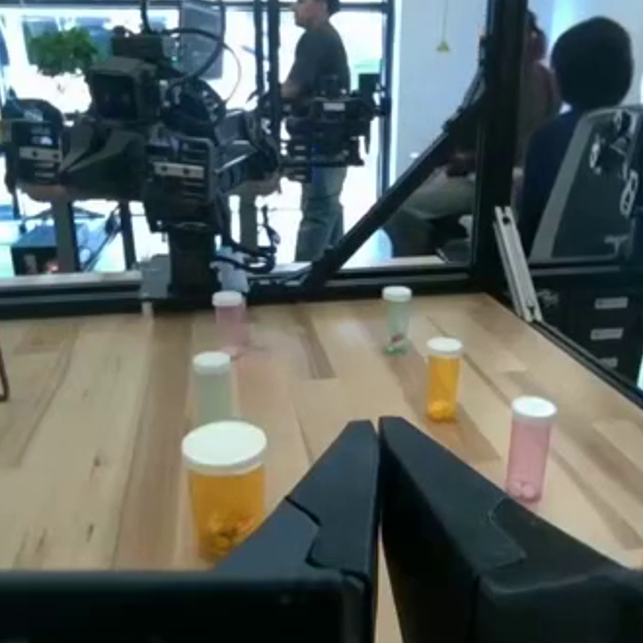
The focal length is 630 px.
Suppose the picture is mirrored top-to-bottom. Is the small bottle at x=445, y=347 then to the right or left of the white cap at x=223, y=447? Right
Picture this frame reflected across its horizontal center line. On which side of the small bottle at x=445, y=347, right or left, does the white cap at x=223, y=447 land? Left
If the image is covered over from the top downward, is the white cap at x=223, y=447 hidden before the small bottle at x=445, y=347? No
Of the white cap at x=223, y=447 and the small bottle at x=445, y=347, is the small bottle at x=445, y=347 the one that isn't nearer the camera? Yes
